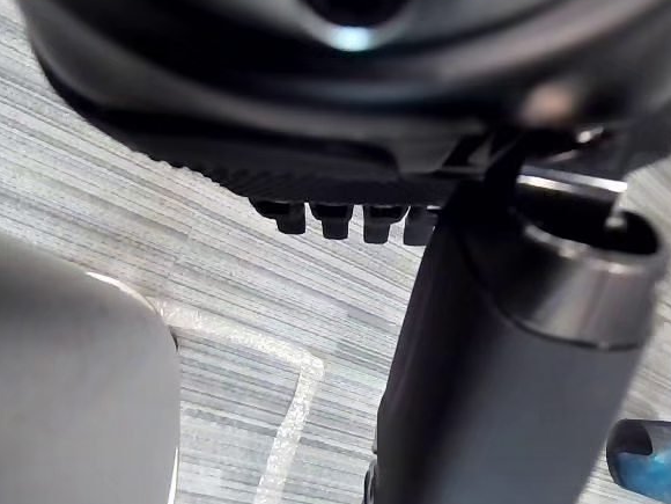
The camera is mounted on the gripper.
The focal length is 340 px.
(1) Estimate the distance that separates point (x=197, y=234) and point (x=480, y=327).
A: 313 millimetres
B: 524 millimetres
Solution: B: 524 millimetres
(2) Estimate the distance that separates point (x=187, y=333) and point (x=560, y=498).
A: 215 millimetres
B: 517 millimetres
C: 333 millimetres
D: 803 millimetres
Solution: B: 517 millimetres
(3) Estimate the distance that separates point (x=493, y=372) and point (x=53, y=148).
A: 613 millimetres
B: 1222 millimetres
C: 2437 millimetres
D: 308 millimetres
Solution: A: 613 millimetres
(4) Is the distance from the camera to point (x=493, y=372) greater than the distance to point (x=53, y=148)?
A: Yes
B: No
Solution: B: No
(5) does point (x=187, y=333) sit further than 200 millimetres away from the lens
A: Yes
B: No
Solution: A: Yes
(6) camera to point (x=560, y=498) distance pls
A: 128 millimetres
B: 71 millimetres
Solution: B: 71 millimetres
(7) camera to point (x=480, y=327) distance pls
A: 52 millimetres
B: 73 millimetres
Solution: B: 73 millimetres
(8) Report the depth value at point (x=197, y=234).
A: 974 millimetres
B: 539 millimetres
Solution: B: 539 millimetres
